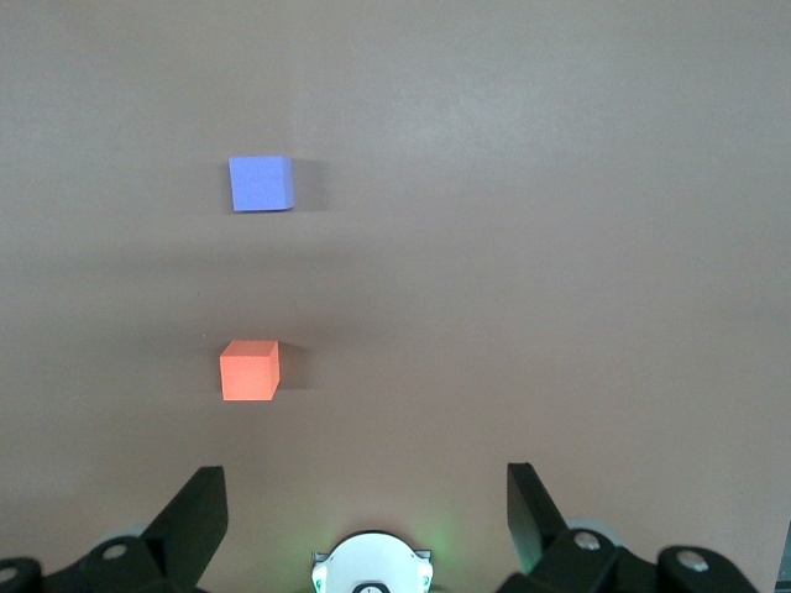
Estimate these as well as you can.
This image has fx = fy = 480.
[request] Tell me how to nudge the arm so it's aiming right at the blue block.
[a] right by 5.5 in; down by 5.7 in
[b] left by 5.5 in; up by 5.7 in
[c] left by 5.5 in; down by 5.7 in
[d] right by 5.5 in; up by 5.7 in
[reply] b
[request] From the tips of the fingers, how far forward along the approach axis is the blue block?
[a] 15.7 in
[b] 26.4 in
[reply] a
